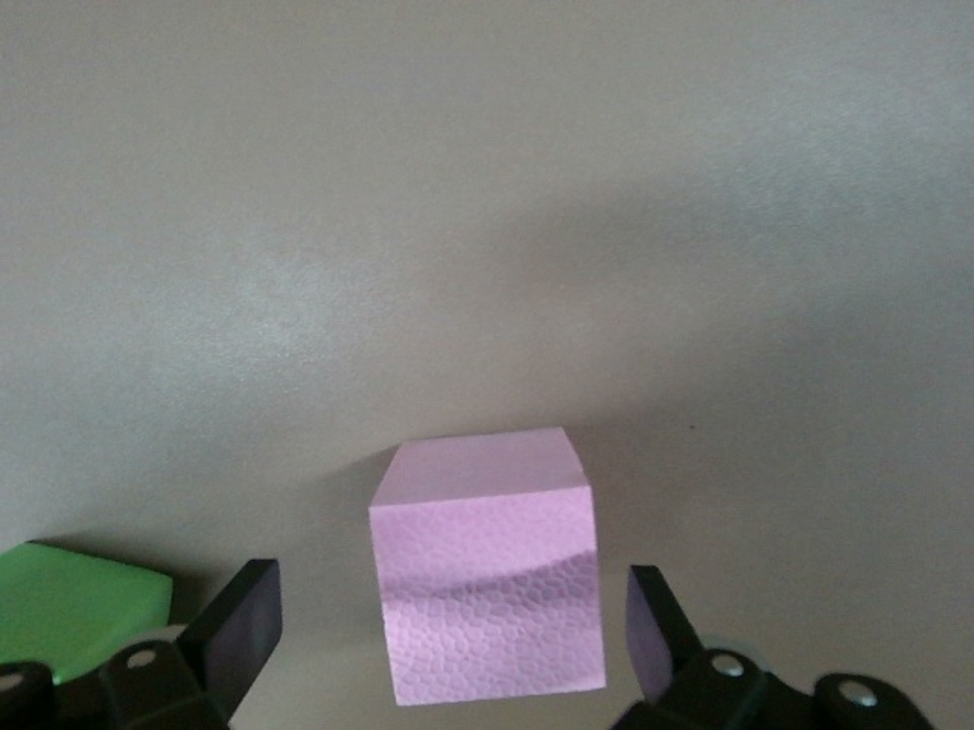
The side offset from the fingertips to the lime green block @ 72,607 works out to 13 cm left.
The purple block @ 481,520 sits 3 cm from the gripper's fingertips.
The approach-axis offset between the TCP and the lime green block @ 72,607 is 3 cm.
